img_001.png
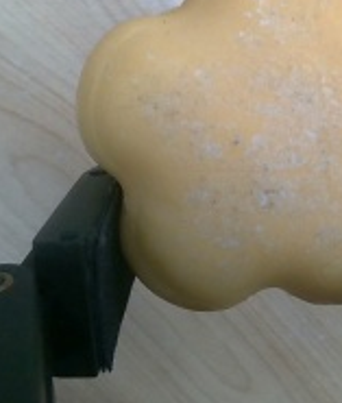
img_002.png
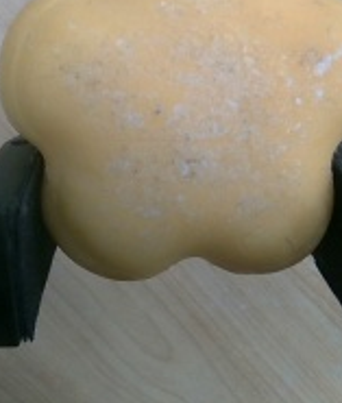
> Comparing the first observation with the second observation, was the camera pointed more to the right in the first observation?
no
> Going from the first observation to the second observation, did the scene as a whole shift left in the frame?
yes
